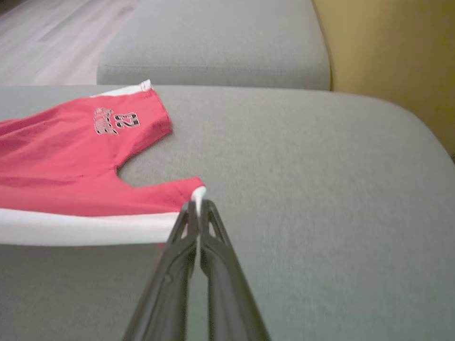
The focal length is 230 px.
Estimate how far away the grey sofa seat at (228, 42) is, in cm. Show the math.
True size ≈ 51.0 cm
Opposite edges: (112, 39), (324, 45)
Size in the image = √((324 − 112)² + (45 − 39)²) = 212 px
Depth = focal length × true size / size in the image = 230 × 51.0 / 212 = 55.3 cm
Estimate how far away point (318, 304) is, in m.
0.195
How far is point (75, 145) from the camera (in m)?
0.302
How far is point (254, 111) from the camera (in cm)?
34.6
